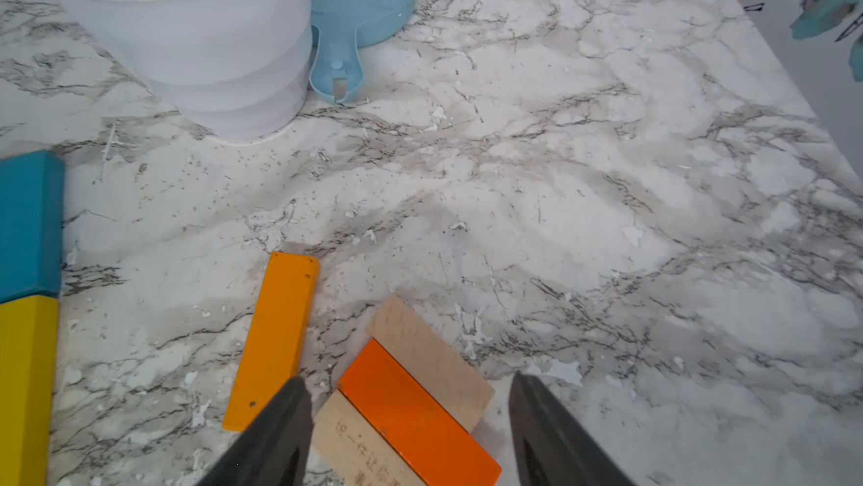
Check whether the end effector's approach axis comes within 5 cm of the orange block @ column 457, row 469. Answer yes or no. No
Check whether the end effector's approach axis comes within 3 cm of the yellow block @ column 284, row 303. Answer yes or no. No
if the hand moves 6 cm straight ahead, does it still fall short of the yellow block @ column 284, row 303
Answer yes or no. Yes
Question for the scene: gripper goes 2 cm ahead in its facing direction — is the orange block @ column 457, row 469 still beyond it? Answer yes or no. Yes
whats the distance gripper tips -> the teal block @ column 19, row 272
Reply in plain English. The teal block @ column 19, row 272 lies roughly 23.4 cm from the fingertips.
